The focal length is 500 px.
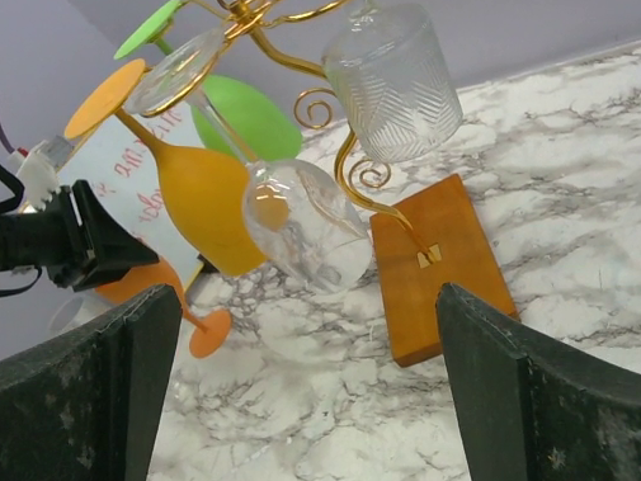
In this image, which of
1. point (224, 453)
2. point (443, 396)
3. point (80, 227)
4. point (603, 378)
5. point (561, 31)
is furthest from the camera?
point (561, 31)

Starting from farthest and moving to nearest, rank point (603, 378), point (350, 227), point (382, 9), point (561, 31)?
point (561, 31)
point (350, 227)
point (382, 9)
point (603, 378)

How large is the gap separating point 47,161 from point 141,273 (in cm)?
22.8

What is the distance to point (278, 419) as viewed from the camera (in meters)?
0.529

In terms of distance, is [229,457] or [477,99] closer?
[229,457]

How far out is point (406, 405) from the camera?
17.83 inches

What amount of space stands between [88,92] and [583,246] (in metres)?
0.856

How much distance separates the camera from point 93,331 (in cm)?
10.3

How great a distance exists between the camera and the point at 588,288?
0.424 meters

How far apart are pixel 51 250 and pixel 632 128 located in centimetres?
60.1

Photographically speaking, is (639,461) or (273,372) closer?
(639,461)

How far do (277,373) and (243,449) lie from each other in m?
0.088

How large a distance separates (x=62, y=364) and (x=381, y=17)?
0.246 m

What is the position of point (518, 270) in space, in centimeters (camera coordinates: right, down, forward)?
(19.0, 2.9, 47.6)

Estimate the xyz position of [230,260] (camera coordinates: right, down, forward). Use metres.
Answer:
(-0.073, 0.016, 0.408)

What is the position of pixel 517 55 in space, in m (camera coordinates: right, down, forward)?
(0.270, -0.254, 0.671)

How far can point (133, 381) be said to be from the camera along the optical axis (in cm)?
11.4

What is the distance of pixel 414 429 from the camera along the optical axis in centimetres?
43.4

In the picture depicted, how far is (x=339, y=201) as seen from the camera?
1.069ft

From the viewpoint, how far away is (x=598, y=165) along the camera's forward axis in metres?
0.501

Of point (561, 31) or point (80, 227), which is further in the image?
point (561, 31)

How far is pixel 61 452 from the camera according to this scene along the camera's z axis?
84 millimetres

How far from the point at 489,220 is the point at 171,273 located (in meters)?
0.386
